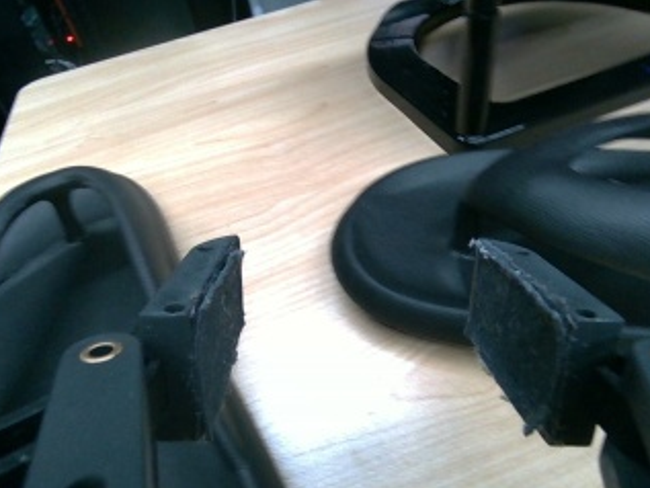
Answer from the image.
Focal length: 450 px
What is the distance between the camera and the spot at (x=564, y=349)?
about 6.9 centimeters

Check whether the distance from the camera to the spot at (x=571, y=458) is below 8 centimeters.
no

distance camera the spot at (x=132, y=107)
about 37.7 centimeters

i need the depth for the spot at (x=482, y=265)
about 9.7 centimeters

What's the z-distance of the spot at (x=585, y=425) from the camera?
about 7.2 centimeters

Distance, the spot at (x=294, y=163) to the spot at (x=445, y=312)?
about 15.3 centimeters

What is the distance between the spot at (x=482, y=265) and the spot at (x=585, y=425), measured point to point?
about 3.6 centimeters

